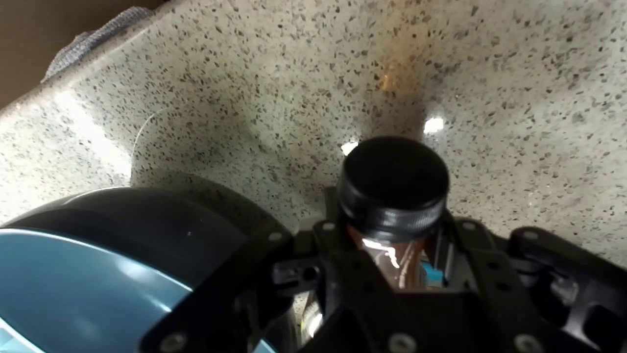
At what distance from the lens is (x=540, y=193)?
26.3cm

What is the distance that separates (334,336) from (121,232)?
20.7 centimetres

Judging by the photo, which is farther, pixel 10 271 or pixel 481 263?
pixel 10 271

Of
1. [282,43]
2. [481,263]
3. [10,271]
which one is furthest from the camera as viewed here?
[10,271]

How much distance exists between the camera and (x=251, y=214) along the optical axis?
1.158ft

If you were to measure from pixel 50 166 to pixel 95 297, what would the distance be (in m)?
0.146

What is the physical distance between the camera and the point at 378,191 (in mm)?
129

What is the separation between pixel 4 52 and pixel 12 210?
1.223 feet

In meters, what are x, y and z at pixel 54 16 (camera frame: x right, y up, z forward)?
(-0.532, 0.326, 0.731)

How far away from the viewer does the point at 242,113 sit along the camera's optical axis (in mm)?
282

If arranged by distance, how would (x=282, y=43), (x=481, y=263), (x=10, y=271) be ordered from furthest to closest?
(x=10, y=271)
(x=282, y=43)
(x=481, y=263)

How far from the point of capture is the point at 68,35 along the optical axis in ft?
2.457

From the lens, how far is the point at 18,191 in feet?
1.396

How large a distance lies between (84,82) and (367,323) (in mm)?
325

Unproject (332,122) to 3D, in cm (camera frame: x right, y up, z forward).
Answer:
(1.2, 4.1, 26.8)

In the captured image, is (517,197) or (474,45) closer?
(474,45)

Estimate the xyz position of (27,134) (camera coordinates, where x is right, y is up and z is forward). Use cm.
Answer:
(-28.8, 4.3, 35.9)

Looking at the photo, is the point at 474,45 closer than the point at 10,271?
Yes

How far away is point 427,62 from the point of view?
8.89 inches

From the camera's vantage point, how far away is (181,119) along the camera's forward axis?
0.301 meters

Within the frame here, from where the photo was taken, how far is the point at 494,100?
230mm

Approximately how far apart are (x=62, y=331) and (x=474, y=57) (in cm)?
41.9

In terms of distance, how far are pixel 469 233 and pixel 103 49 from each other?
0.295m
